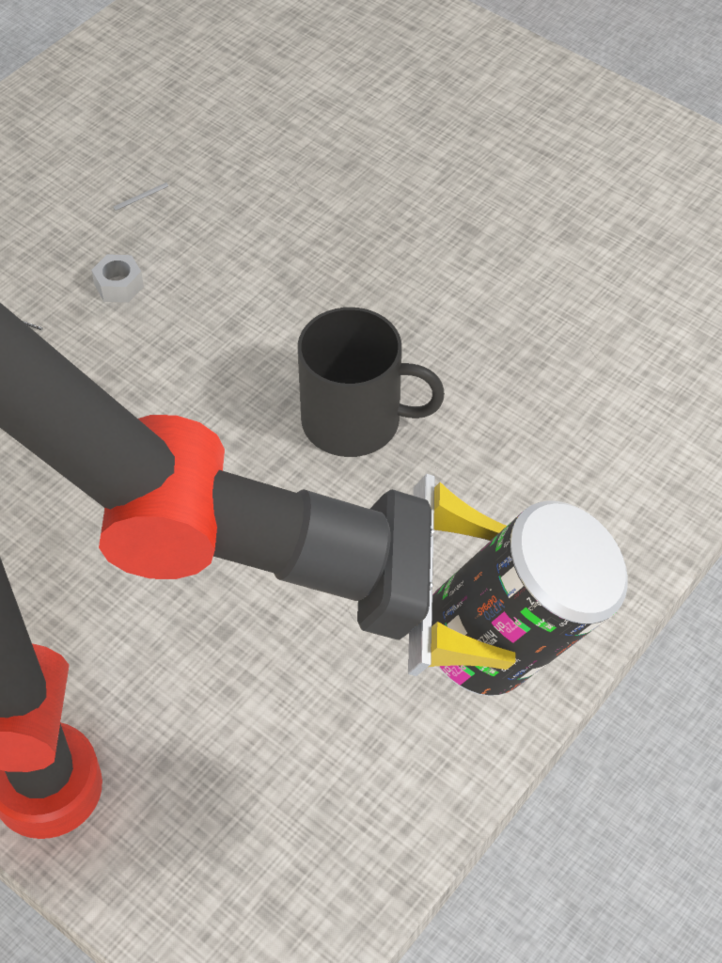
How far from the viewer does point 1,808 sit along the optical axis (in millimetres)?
1068

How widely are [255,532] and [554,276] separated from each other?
673mm

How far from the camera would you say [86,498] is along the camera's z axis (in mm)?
1258

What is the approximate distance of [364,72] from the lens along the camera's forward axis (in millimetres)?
1563

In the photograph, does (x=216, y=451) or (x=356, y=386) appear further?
(x=356, y=386)

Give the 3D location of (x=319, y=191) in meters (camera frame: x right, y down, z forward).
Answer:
(-0.039, -0.273, 1.465)

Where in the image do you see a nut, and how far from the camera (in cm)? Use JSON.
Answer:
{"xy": [118, 287], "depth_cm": 136.7}

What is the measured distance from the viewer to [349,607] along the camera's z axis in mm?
1199

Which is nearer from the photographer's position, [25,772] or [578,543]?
[578,543]

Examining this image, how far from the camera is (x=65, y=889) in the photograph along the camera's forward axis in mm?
1068

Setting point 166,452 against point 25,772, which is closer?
point 166,452

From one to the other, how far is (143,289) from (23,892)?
0.559 m

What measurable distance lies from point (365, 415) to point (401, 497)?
0.391 m

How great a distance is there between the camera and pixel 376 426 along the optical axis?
1260 millimetres

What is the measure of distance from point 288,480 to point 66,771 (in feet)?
1.045

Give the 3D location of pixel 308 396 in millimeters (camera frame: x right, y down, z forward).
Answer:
(-42, -68, 1244)

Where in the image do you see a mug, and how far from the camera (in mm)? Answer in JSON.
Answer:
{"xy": [355, 359], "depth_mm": 1305}

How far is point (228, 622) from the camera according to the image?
1191mm

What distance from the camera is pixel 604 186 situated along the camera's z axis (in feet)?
4.819
